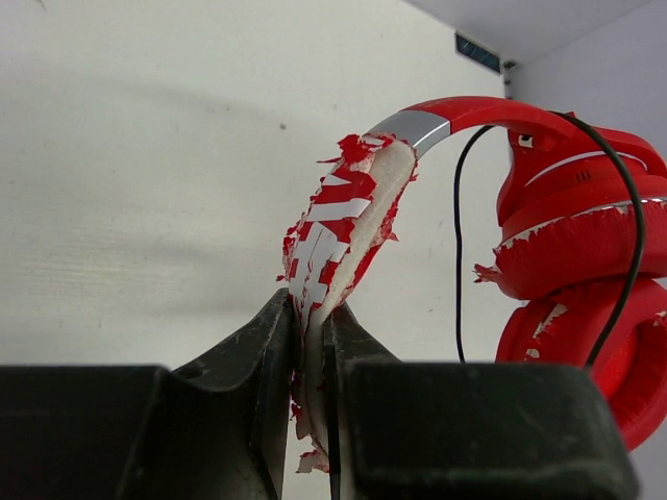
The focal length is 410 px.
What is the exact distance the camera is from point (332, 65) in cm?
44.3

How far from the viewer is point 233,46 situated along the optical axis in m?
0.379

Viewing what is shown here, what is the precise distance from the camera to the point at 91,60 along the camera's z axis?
0.311m

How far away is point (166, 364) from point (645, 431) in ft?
0.987

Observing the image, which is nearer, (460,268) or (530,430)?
(530,430)

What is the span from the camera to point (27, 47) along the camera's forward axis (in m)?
0.289

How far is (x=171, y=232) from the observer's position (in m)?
0.330

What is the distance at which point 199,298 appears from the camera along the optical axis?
0.337 metres

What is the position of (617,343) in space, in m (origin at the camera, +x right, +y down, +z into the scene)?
(0.120, 0.037, 0.167)

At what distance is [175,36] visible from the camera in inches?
13.74

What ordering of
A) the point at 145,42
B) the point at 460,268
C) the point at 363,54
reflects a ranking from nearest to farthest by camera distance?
the point at 145,42, the point at 363,54, the point at 460,268

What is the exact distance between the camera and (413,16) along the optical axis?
0.528m

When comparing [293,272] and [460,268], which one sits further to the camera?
[460,268]

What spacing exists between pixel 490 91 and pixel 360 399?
2.218ft

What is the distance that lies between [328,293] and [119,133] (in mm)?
283

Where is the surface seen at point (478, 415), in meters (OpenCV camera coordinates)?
(0.012, 0.013, 0.032)

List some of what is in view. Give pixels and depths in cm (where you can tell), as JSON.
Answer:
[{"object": "earcups", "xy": [578, 260], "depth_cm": 15.4}, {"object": "peeling headband", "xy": [349, 207], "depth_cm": 10.9}, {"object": "cable", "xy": [458, 260]}]

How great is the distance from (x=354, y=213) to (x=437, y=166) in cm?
44.6
